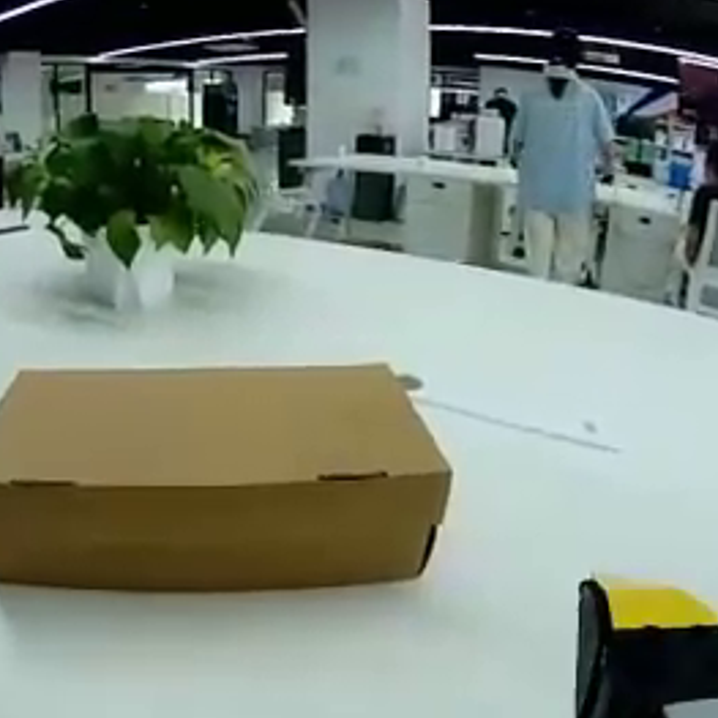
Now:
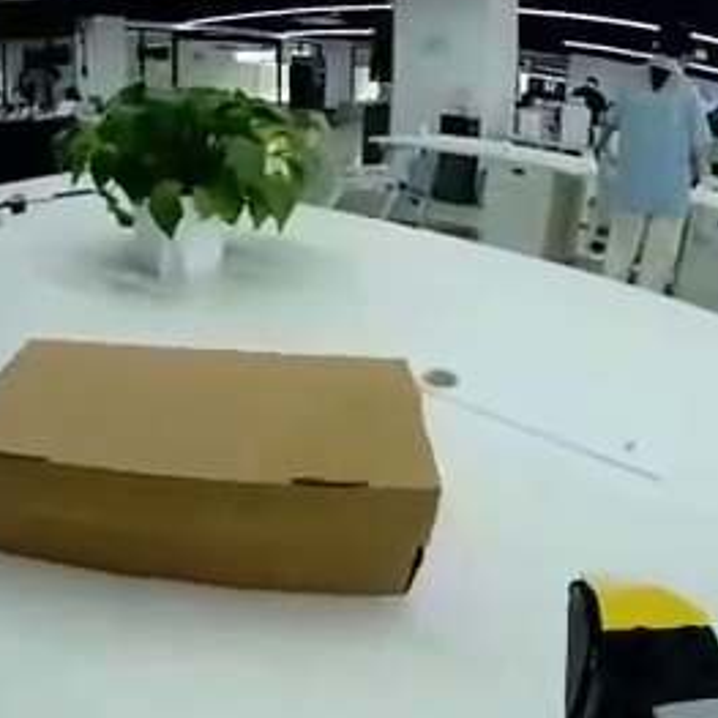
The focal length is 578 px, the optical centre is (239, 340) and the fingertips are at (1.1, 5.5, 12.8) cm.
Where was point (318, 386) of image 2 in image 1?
[313, 392]
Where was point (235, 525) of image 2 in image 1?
[251, 528]
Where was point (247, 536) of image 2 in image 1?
[262, 538]
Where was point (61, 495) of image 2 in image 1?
[86, 518]
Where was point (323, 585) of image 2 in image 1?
[334, 578]
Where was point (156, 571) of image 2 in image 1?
[170, 585]
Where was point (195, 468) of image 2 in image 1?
[214, 477]
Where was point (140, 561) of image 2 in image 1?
[154, 576]
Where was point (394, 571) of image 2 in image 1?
[409, 554]
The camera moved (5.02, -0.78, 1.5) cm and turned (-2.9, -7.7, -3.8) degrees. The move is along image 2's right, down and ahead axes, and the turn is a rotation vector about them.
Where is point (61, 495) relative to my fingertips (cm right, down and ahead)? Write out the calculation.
Match in image 1: (86, 518)
Lens distortion: small
Corrected for the turn = (86, 518) rotated by (2.9, 7.7, 3.8) degrees = (158, 475)
Shift in x = 158 − 61 = 97 px
Pixels from centre = 158 − 239 = -81 px
Depth = (focal length × move right − pixels from centre × move ahead) / shift = (578 × 5.02 − (-81) × 1.5) / 97 = (2901.56 − (-121.5)) / 97 = 3023.06 / 97 = 31.2 cm
Right of the camera ≈ -10.2 cm
Down from the camera ≈ 8.9 cm
From the fingertips = (right, down, depth) − fingertips = (-10.2, 8.9, 31.2) − (1.1, 5.5, 12.8) = (-11.3, 3.4, 18.4) cm
Would closing now pinch that exact spot? no
